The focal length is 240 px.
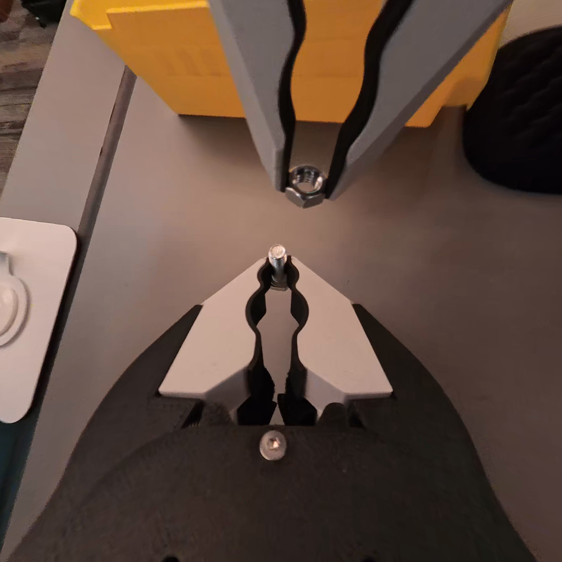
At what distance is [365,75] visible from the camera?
70mm

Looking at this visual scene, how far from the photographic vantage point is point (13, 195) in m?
0.319

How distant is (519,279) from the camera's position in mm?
172

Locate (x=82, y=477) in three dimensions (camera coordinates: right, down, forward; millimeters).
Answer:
(-41, 41, 49)

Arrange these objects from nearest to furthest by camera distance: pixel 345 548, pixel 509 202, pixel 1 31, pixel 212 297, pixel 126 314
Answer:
pixel 345 548 < pixel 212 297 < pixel 509 202 < pixel 126 314 < pixel 1 31

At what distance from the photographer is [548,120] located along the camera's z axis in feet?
0.547

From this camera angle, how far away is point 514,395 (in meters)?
0.162

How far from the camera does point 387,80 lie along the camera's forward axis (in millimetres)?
61

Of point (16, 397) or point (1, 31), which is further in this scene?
point (1, 31)

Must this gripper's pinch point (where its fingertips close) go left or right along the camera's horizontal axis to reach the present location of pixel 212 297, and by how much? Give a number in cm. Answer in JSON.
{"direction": "left", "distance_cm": 2.9}

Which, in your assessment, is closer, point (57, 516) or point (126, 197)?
point (57, 516)

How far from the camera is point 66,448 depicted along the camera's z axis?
0.784ft

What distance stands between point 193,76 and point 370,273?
0.750 ft

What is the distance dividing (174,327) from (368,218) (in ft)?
0.589

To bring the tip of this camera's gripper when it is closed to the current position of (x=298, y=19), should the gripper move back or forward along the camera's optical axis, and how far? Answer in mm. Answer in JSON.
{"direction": "back", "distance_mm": 96}

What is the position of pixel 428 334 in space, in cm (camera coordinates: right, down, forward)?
(11.3, 4.1, 18.0)

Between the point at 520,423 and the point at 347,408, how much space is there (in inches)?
7.27

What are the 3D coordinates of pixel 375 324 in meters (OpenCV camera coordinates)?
(0.034, 0.016, 0.086)

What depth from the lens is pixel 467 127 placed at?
191 millimetres

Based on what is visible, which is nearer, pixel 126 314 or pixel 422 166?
pixel 422 166

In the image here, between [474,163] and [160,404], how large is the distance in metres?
0.256

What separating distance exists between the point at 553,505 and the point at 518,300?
12.9cm

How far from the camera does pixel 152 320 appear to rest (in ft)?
0.783

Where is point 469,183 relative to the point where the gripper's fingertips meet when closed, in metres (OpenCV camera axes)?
(0.152, -0.064, 0.037)

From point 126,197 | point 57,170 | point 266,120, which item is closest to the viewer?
point 266,120

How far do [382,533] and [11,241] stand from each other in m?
0.453

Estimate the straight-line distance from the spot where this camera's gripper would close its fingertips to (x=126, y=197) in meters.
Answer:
0.229
